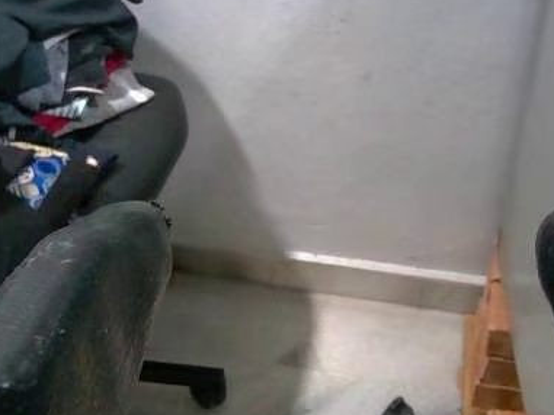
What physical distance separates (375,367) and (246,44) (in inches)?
21.68

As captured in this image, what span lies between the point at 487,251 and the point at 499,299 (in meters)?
0.130

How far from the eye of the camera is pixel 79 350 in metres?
0.067

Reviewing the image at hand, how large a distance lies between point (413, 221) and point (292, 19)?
1.222 feet

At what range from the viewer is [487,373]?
0.815 metres

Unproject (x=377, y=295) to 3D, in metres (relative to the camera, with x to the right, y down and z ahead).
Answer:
(0.180, 0.158, 1.050)

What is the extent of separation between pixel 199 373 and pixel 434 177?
0.461 meters

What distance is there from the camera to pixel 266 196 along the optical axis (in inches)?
39.13

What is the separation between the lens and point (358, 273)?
1033 mm

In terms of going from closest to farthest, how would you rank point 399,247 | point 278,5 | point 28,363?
1. point 28,363
2. point 278,5
3. point 399,247

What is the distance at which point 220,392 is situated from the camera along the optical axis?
3.023 feet

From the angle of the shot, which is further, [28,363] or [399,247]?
[399,247]

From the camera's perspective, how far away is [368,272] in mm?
1024

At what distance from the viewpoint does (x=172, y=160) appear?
2.438 feet

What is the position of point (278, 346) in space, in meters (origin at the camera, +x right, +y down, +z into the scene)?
(0.003, 0.237, 1.009)

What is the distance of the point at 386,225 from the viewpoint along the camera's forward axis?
0.966 meters

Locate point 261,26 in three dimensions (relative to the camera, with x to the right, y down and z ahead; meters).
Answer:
(-0.022, -0.252, 0.826)

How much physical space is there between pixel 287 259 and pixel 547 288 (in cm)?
96.6

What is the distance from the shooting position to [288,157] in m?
0.937

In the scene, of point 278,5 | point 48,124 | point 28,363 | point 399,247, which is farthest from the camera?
point 399,247

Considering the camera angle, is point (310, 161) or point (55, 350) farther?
point (310, 161)

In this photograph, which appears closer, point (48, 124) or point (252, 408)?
point (48, 124)

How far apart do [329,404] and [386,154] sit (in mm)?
399
